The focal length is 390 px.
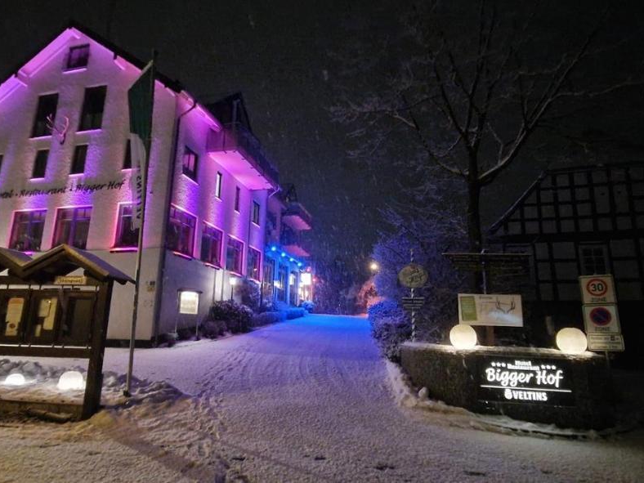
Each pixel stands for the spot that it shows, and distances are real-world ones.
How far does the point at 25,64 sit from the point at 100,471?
2205 centimetres

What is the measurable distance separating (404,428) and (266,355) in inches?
254

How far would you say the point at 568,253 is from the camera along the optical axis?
771 inches

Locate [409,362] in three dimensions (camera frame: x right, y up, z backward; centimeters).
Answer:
(195, -276, -906)

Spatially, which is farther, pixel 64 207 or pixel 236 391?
pixel 64 207

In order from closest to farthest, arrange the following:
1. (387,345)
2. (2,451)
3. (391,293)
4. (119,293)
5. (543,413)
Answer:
(2,451) → (543,413) → (387,345) → (119,293) → (391,293)

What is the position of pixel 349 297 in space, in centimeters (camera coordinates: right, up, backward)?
(371, -814, -5738)

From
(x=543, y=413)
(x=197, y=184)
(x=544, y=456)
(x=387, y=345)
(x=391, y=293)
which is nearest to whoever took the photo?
(x=544, y=456)

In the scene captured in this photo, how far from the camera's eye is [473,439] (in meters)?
6.54

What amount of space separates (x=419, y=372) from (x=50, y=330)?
725cm

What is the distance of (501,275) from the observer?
10.3 m

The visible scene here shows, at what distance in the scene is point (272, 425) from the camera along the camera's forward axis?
6.34 meters

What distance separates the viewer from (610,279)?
846 cm

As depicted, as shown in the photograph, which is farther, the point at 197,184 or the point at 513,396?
the point at 197,184

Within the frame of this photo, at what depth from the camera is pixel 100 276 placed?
245 inches

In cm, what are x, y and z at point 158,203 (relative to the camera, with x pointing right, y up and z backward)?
(-681, 158, -1563)

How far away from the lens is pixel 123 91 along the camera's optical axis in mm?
17305

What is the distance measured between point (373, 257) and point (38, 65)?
69.7ft

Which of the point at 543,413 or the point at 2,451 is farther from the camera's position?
the point at 543,413

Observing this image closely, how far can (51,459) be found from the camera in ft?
14.7

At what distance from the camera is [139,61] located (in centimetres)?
1706

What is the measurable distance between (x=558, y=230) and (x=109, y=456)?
2102 cm

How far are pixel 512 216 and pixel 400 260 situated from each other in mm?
5954
